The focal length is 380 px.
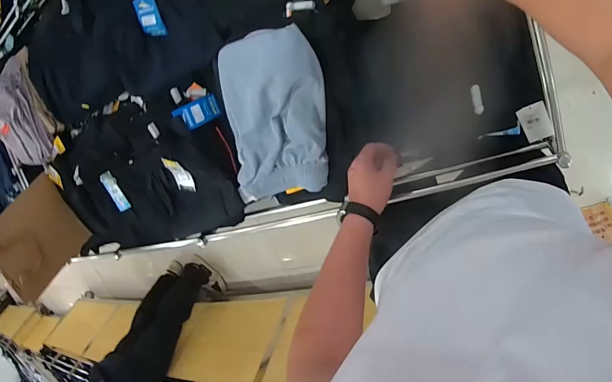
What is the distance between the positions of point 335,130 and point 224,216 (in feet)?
1.05

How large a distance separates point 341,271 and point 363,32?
38.8 centimetres

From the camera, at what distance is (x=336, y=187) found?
0.69m

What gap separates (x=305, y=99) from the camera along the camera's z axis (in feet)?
1.99

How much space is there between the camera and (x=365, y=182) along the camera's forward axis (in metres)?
0.56

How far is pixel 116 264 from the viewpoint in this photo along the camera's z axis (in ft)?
9.09

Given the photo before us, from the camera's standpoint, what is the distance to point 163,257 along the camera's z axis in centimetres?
240.4

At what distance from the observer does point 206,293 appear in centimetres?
262.0

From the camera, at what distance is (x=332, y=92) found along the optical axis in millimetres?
600

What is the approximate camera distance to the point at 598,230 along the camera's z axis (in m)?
1.15

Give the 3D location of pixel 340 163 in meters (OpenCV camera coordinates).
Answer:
(0.061, -0.048, 0.682)

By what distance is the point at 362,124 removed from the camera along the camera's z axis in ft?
2.18

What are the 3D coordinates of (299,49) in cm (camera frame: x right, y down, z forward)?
(-1.6, -20.5, 54.0)

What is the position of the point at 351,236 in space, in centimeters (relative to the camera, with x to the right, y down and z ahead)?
(5.9, 6.1, 51.1)
